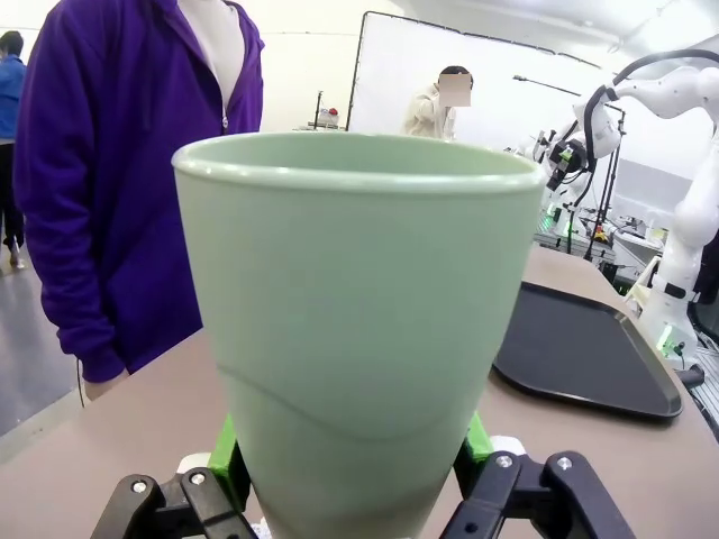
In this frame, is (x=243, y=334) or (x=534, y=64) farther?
(x=534, y=64)

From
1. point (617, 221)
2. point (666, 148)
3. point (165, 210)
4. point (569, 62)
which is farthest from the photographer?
point (569, 62)

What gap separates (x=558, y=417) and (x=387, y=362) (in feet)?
1.164

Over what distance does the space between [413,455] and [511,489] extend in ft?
0.088

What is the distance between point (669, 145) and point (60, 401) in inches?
172.19

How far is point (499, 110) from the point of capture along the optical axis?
3.041m

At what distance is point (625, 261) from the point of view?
2.057 metres

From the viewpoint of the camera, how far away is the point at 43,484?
7.11 inches

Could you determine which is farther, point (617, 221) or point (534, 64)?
point (534, 64)

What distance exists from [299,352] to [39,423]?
6.336ft

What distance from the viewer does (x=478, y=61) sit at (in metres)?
3.001

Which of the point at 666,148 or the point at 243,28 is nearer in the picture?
the point at 243,28

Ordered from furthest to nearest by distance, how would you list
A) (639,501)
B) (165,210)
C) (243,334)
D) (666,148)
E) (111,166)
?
(666,148) → (165,210) → (111,166) → (639,501) → (243,334)

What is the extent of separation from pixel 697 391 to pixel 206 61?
3.653 feet

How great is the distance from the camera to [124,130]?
468 mm

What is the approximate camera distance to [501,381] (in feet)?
1.279

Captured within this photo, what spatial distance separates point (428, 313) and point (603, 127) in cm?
106.6

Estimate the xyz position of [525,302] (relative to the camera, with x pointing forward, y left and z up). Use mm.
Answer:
(607, -271, -40)

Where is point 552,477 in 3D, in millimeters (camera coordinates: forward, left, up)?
(84, -49, -50)

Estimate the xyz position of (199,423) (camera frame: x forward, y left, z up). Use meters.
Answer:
(0.276, 0.115, -0.109)

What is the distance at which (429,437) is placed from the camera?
8.0 centimetres

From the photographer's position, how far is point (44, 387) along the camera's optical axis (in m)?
1.507

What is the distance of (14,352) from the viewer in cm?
166.4
